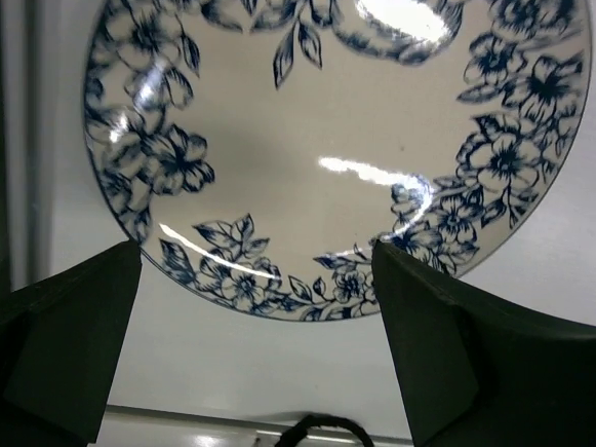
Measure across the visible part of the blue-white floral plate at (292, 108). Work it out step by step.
Actual size ≈ 21.6 cm
Opposite edges: (86, 137), (573, 137)
Size in the image = 573 − 86 = 487 px
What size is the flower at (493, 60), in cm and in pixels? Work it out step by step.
Actual size ≈ 2.3 cm
Opposite edges: (473, 56), (523, 66)
Size in the image = √((523 − 473)² + (66 − 56)²) = 51 px
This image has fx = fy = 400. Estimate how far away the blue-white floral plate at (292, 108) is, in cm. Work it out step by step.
Depth = focal length × actual size ÷ size in the image = 400 × 21.6 ÷ 487 = 17.7 cm
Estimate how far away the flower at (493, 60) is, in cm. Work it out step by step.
Depth = focal length × actual size ÷ size in the image = 400 × 2.3 ÷ 51 = 18.0 cm
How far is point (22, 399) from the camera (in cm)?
8.0
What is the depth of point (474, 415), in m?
0.08
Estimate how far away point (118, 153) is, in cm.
17.9
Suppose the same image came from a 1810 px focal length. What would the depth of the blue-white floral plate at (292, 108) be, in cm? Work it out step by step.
Depth = focal length × actual size ÷ size in the image = 1810 × 21.6 ÷ 487 = 80.3 cm
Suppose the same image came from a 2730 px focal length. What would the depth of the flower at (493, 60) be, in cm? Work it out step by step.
Depth = focal length × actual size ÷ size in the image = 2730 × 2.3 ÷ 51 = 123.1 cm
